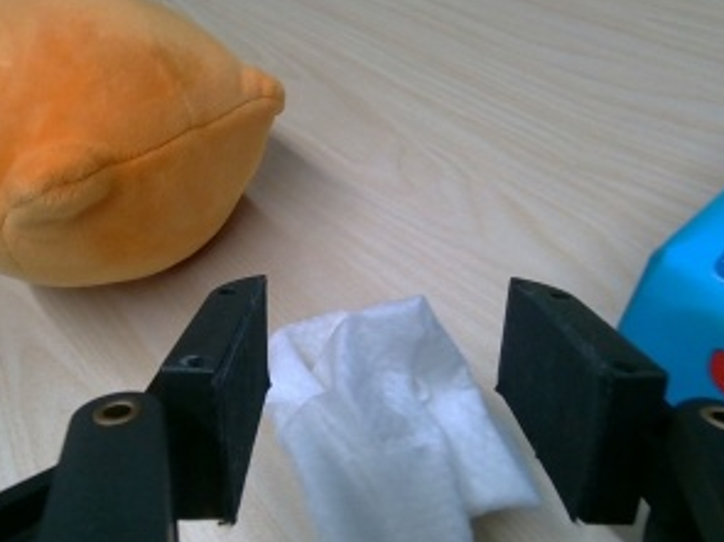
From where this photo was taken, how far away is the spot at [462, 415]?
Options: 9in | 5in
5in
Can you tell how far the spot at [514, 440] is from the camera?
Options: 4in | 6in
6in
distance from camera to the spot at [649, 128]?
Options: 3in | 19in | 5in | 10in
10in
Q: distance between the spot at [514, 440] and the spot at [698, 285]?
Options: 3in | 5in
3in
